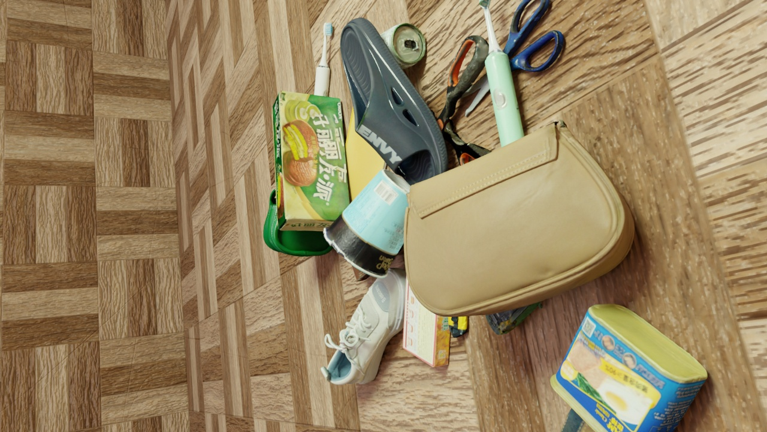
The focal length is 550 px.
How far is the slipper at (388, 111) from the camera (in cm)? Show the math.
Opposite edges: (343, 27), (441, 173)
Real span parallel to the image plane ≈ 23.3 cm
Span in the image = √((441 - 343)² + (173 - 27)²) = 176 px
Distance = focal length × real span / span in the image = 550 × 23.3 / 176 = 72.8 cm
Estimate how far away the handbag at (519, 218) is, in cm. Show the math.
Opposite edges: (407, 279), (615, 187)
Real span parallel to the image plane ≈ 21.3 cm
Span in the image = √((615 - 407)² + (279 - 187)²) = 227 px
Distance = focal length × real span / span in the image = 550 × 21.3 / 227 = 51.6 cm
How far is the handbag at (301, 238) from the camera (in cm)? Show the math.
Opposite edges: (270, 194), (331, 249)
Real span parallel to the image plane ≈ 15.0 cm
Span in the image = √((331 - 270)² + (249 - 194)²) = 82 px
Distance = focal length × real span / span in the image = 550 × 15.0 / 82 = 100.6 cm
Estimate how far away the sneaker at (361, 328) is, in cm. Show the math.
Opposite edges: (399, 269), (335, 385)
Real span parallel to the image plane ≈ 20.0 cm
Span in the image = √((399 - 335)² + (385 - 269)²) = 132 px
Distance = focal length × real span / span in the image = 550 × 20.0 / 132 = 83.3 cm
